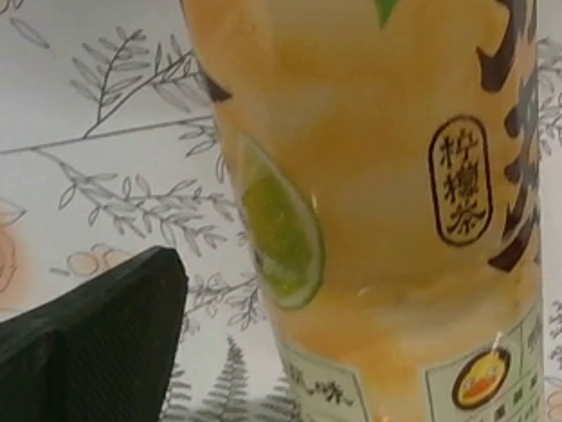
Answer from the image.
depth of the spot at 161,266
Roughly is fine.
Answer:
0.15 meters
In this picture, how far from the camera is the spot at 463,213? Roughly is fine.
Answer:
0.12 meters
Estimate how far the spot at 26,294 lies from the spot at 238,242 in the physical scene. Roughly is fine.
Answer:
0.07 meters
Of the spot at 238,242 and the spot at 36,26, which has the smaller depth?
Answer:
the spot at 36,26
distance the spot at 334,15 and the spot at 525,296
Roughly is fine.
Answer:
0.07 meters
The spot at 525,296 or the spot at 334,15, which one's closer?
Answer:
the spot at 334,15
